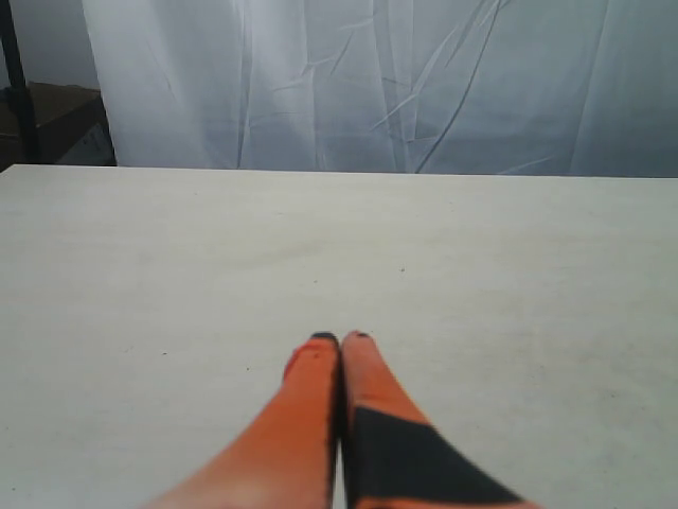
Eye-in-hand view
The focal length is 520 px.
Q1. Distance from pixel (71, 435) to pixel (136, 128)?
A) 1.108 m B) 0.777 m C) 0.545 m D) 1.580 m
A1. C

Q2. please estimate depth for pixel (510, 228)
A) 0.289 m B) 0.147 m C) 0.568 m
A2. C

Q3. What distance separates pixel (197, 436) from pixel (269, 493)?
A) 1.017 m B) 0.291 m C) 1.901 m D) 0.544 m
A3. B

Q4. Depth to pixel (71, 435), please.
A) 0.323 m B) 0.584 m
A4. A

